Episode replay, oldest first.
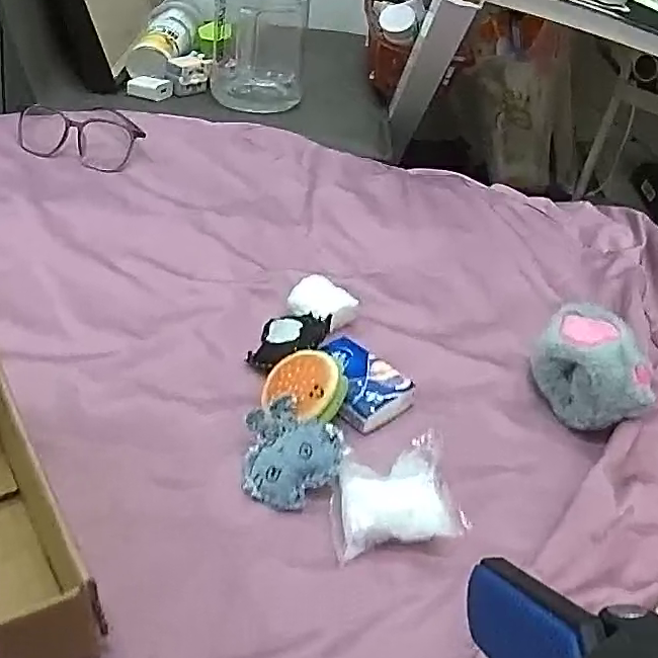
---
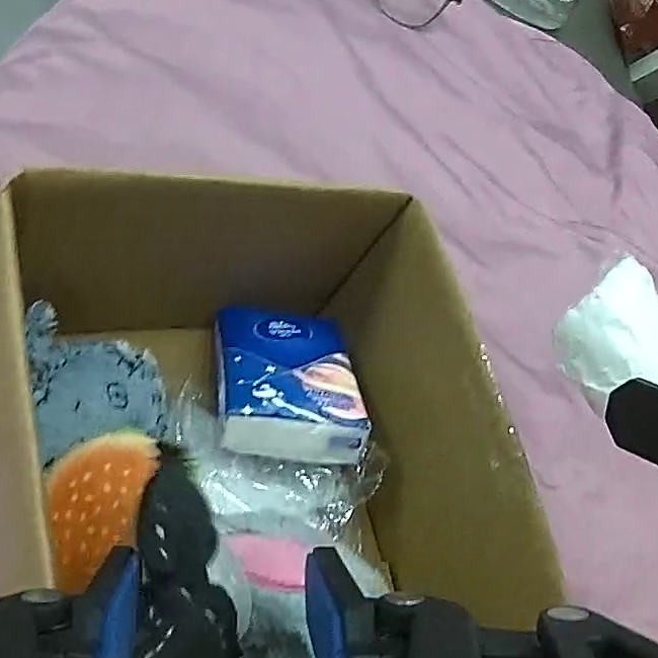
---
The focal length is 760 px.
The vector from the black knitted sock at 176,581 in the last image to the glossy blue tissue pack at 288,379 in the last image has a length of 5.2 in.
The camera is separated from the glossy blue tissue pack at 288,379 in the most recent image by 10.7 in.
